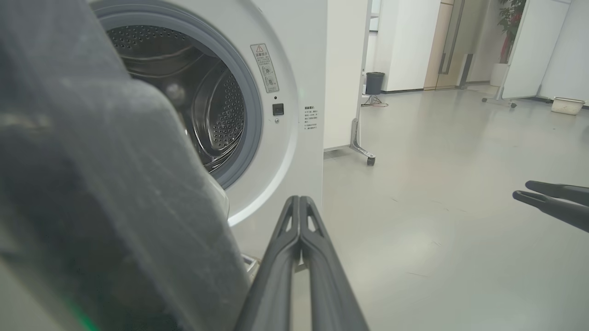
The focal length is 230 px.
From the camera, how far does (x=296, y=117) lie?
0.437 metres

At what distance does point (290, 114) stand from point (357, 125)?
96.7cm

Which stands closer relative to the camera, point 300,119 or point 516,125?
point 300,119

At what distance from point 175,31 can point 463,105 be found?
10.576ft

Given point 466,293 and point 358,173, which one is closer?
point 466,293

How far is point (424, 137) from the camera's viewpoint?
1612 mm

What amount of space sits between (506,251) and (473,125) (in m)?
1.607

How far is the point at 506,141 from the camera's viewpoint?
59.97 inches

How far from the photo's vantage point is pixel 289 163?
0.471 metres

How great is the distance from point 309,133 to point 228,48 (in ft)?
0.674

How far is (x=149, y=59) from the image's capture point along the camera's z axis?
0.532 metres

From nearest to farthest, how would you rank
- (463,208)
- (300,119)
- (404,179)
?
(300,119), (463,208), (404,179)

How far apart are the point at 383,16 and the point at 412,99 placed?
120.6 centimetres

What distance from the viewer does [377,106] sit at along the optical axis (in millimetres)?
2521

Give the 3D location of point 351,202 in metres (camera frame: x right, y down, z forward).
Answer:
(0.250, 0.107, 0.944)

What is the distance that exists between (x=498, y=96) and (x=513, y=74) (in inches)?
11.21

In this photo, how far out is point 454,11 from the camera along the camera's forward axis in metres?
2.760

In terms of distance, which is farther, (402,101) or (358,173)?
(402,101)

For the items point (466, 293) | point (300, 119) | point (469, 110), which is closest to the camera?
point (300, 119)

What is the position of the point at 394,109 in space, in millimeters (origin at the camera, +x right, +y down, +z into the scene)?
(1107, -728, 2407)

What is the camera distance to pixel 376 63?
3.273 metres

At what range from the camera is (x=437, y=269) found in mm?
641

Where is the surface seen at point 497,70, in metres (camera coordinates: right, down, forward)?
(3.082, -1.610, 3.206)
